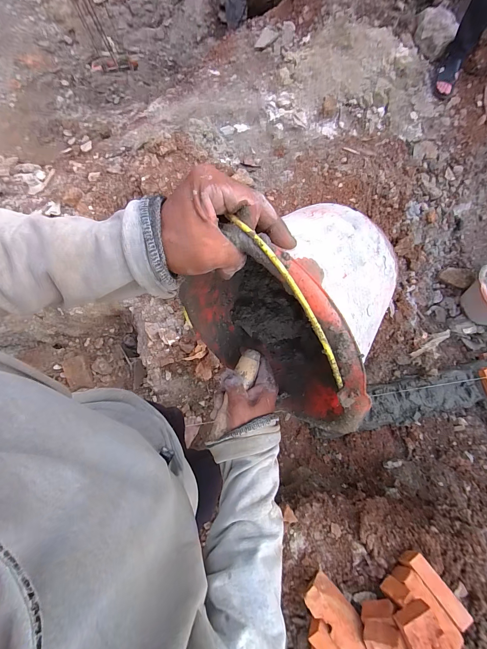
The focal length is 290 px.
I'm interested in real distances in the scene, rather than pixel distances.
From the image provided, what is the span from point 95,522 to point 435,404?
4.507ft

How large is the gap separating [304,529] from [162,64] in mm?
2852

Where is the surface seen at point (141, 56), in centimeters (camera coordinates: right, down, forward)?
(-74.5, -196.9, 209.8)

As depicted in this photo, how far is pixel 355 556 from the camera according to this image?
0.767 meters

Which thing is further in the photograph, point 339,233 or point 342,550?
point 342,550

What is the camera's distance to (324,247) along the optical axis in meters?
0.275

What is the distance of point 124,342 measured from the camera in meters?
1.446

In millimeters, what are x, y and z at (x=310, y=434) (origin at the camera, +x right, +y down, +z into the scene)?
(294, 476, 1248)

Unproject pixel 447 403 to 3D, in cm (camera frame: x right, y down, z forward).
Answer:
(88.7, 34.0, 122.1)

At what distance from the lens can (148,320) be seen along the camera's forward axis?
1263mm

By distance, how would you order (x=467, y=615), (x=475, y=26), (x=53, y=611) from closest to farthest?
(x=53, y=611) → (x=467, y=615) → (x=475, y=26)

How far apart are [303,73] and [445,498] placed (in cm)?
203.8

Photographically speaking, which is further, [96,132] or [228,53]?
[96,132]

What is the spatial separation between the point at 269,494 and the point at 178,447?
0.277 meters

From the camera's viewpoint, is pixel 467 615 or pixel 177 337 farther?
pixel 177 337

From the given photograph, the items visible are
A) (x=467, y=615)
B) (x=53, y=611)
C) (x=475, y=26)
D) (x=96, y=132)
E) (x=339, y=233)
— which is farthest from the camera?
(x=96, y=132)

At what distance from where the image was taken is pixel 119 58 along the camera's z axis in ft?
6.789

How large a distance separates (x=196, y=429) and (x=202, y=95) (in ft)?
5.697

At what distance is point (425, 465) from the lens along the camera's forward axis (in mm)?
1136

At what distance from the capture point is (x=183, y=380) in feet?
4.192

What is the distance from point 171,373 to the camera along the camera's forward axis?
1240 millimetres

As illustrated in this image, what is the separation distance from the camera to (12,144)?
172.7 centimetres

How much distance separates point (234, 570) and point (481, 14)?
2.255 meters
